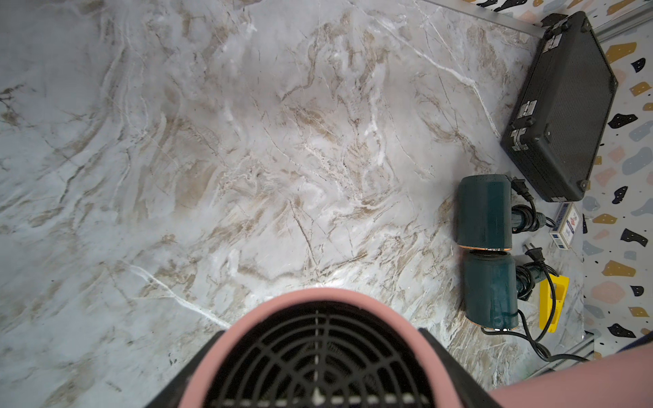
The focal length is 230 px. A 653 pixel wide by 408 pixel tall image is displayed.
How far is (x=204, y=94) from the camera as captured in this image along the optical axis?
257mm

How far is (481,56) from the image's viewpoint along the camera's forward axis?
42.9 cm

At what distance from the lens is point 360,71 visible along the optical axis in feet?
1.089

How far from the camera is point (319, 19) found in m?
0.307

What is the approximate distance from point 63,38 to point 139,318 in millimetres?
260

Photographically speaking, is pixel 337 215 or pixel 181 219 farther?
pixel 337 215

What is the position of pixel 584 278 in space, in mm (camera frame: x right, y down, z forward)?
(694, 162, 606)

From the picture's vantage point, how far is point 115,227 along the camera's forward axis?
0.755 feet

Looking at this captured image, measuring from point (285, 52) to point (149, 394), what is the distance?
1.310 ft

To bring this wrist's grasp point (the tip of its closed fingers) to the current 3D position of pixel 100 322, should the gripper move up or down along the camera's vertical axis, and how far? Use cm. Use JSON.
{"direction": "down", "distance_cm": 5.2}

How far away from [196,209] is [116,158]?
8.6 centimetres

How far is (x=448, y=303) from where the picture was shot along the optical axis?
0.413 metres

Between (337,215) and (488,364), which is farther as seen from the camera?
(488,364)

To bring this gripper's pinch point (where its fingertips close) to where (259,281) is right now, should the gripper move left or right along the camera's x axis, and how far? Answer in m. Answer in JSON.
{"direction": "left", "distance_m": 0.079}

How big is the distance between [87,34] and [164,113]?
0.086m

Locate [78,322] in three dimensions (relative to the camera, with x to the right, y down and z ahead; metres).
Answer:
(-0.237, 0.099, 0.221)

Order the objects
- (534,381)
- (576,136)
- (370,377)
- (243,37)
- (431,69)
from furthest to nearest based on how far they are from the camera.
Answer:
1. (576,136)
2. (431,69)
3. (243,37)
4. (534,381)
5. (370,377)

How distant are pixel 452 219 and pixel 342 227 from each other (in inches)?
8.71

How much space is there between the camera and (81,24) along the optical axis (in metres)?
0.217

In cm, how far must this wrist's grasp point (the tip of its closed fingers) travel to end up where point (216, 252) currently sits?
21.1

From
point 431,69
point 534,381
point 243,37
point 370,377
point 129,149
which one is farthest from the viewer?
point 431,69

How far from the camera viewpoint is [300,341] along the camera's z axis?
0.074 metres

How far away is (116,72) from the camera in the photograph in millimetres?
227

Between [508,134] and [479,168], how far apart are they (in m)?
0.088

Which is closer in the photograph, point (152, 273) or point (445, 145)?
point (152, 273)

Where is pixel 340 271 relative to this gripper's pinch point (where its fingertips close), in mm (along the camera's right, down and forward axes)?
(25, 29, 232)

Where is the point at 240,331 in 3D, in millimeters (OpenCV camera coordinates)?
(-25, 34, 70)
